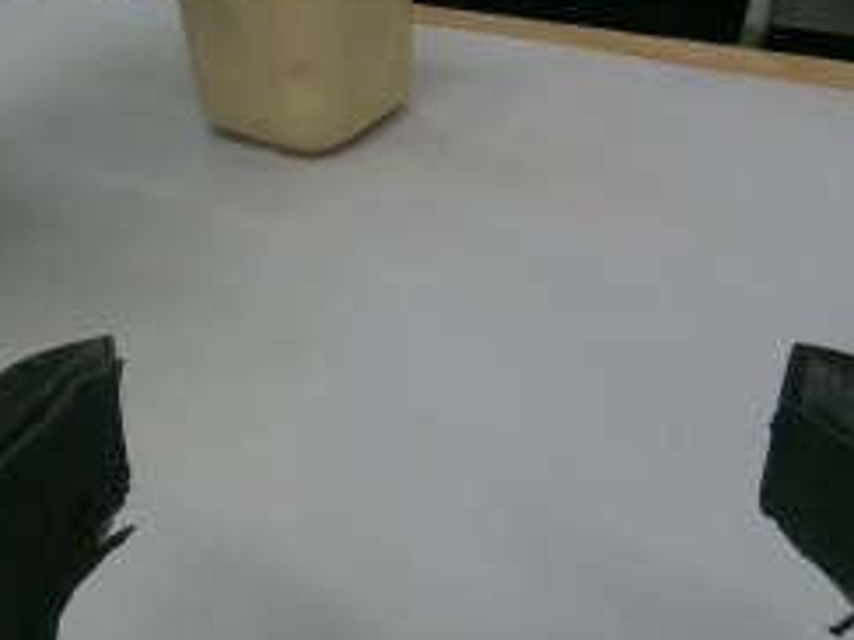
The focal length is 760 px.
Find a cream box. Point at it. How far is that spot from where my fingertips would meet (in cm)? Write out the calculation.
Where the fingertips would meet: at (426, 382), depth ≈ 11.2 cm
Cream box: at (302, 26), depth ≈ 29.7 cm
Forward = object depth - fingertip depth = 29.7 - 11.2 = 18.5 cm
Right of the fingertips ≈ -3.4 cm
Down from the fingertips ≈ -12.9 cm
Total distance = √(forward² + right² + down²) = √(18.5² + (-3.4)² + (-12.9)²) = 22.8 cm
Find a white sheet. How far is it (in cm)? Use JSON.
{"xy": [537, 271], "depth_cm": 26.3}
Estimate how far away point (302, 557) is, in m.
0.179
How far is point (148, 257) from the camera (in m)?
0.284
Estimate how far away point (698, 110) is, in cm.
35.6
